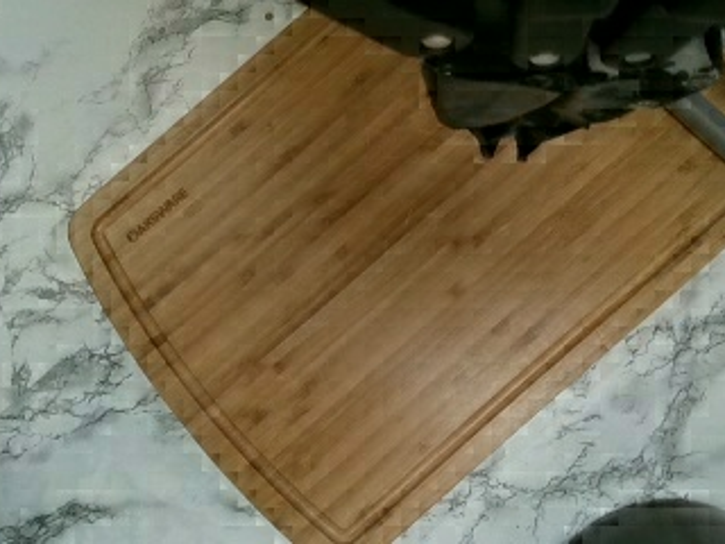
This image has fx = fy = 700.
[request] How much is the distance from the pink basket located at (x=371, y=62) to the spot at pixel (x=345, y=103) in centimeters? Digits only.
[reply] Not in view.
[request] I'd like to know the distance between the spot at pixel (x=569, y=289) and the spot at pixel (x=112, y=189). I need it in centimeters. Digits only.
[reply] 31.2
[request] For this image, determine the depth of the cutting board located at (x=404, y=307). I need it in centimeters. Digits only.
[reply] 44.0
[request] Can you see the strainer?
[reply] No.
